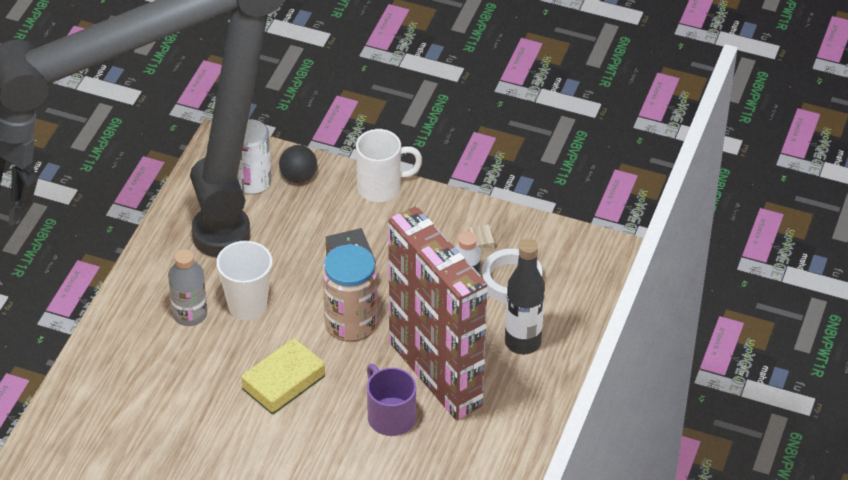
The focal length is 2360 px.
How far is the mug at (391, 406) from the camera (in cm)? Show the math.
Real span: about 10.7 cm
Opposite edges: (391, 367), (391, 435)
Apparent span = 435 - 367 = 68 px
Distance = focal length * real span / apparent span = 2360 * 10.7 / 68 = 371.4 cm
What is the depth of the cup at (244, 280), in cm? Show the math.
Real span: about 13.0 cm
Opposite edges: (244, 241), (244, 320)
Apparent span = 320 - 241 = 79 px
Distance = focal length * real span / apparent span = 2360 * 13.0 / 79 = 388.4 cm
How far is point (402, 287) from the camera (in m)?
3.691
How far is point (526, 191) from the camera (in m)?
5.153
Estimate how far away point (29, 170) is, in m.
3.709
